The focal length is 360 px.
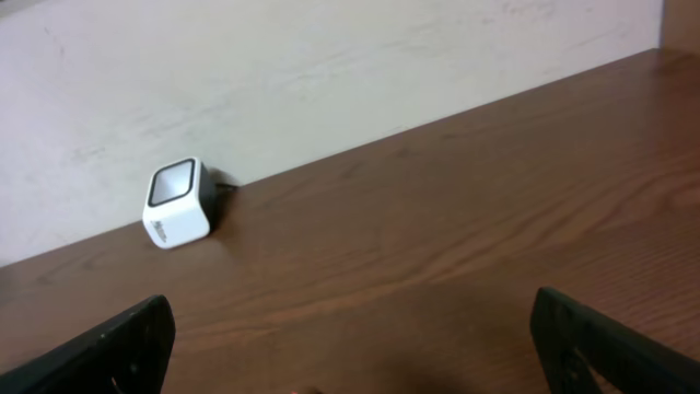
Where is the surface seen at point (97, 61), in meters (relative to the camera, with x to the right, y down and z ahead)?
(-0.356, -0.191, 0.503)

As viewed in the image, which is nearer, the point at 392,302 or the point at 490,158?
the point at 392,302

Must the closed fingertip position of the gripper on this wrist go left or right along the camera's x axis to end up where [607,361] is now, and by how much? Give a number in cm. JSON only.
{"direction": "right", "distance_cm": 5.1}

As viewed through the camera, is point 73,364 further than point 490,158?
No

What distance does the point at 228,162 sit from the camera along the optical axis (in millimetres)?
589

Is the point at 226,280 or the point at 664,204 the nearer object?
the point at 664,204

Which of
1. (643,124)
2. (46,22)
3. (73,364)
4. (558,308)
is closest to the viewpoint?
(73,364)

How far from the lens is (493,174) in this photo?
0.407 metres

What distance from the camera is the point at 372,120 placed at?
1.867 feet

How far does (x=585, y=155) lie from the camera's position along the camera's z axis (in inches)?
15.04

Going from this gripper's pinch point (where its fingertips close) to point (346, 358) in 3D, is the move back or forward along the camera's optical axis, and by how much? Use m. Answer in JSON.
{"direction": "forward", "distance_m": 0.180}

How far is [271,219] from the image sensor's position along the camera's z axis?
48.7 cm

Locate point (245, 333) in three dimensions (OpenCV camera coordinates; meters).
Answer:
(-0.095, 0.129, 0.331)

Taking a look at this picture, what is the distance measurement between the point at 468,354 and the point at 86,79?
605mm

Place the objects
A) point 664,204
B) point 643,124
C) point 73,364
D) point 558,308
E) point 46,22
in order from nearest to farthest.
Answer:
point 73,364 < point 558,308 < point 664,204 < point 643,124 < point 46,22

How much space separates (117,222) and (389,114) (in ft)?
1.697

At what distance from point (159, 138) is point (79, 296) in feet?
0.827

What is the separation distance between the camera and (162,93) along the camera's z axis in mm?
529

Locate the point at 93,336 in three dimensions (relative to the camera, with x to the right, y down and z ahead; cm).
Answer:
(-5.1, 2.9, 7.1)

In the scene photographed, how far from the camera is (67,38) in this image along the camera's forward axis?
487mm

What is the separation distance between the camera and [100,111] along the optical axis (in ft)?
1.758

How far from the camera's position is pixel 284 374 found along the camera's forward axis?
0.280 metres

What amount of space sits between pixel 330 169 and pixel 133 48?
327 millimetres

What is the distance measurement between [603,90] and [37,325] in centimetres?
81.8

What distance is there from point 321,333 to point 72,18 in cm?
52.8

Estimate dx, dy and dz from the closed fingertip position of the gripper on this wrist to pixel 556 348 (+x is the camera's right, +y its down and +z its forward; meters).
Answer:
(0.051, 0.002, -0.010)

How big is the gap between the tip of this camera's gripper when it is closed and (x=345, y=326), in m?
0.218
